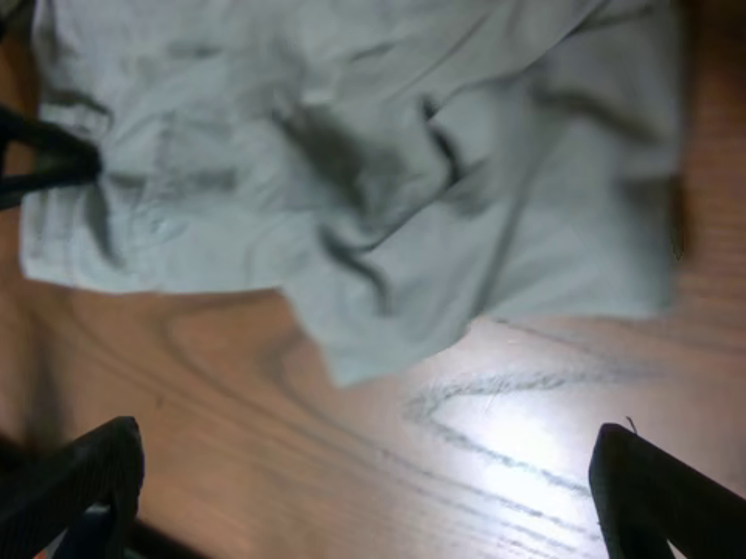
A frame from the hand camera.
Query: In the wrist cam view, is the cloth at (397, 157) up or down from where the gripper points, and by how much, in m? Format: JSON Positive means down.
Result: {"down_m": -0.023}
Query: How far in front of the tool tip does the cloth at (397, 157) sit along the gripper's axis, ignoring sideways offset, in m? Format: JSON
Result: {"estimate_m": 0.172}
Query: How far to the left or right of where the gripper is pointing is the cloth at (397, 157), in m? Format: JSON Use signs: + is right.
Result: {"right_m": 0.013}
